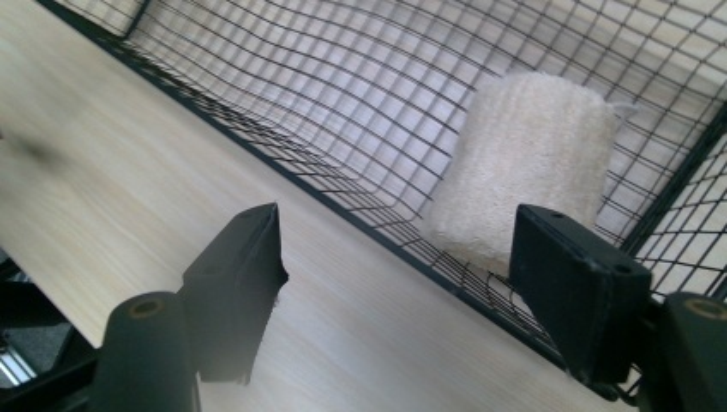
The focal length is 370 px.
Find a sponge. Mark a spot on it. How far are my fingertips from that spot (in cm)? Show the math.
Where the fingertips would meet: pixel (392, 227), depth ≈ 11.2 cm
Sponge: pixel (530, 157), depth ≈ 13.9 cm
Ahead = object depth - fingertip depth = 13.9 - 11.2 = 2.7 cm
Right of the fingertips ≈ 5.4 cm
Down from the fingertips ≈ -2.5 cm
Straight-line distance = √(ahead² + right² + down²) = √(2.7² + 5.4² + (-2.5)²) = 6.5 cm
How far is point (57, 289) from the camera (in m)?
0.290
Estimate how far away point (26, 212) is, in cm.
31.0
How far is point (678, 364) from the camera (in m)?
0.054
